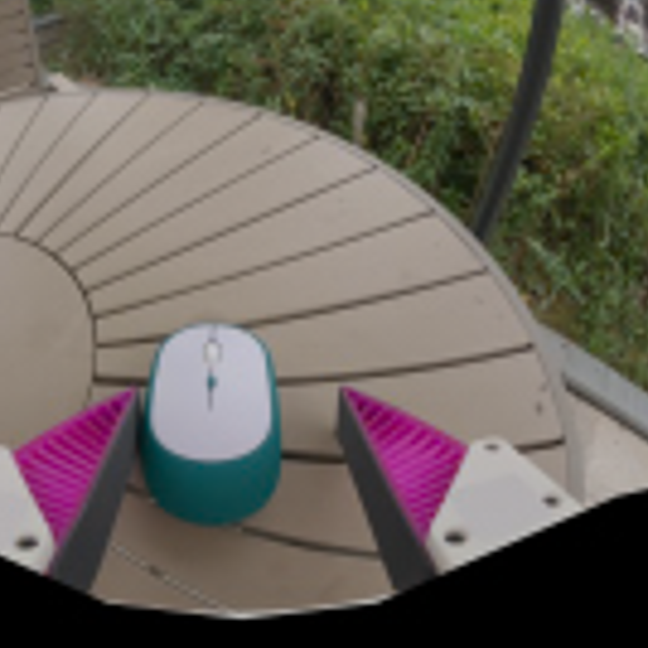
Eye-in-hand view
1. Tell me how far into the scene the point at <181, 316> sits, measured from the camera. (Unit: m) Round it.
0.23 metres
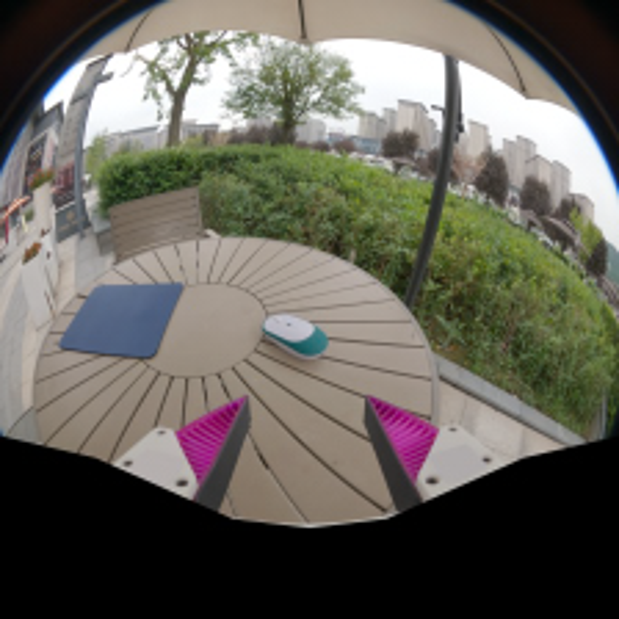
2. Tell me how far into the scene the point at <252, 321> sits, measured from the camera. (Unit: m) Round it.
0.39 metres
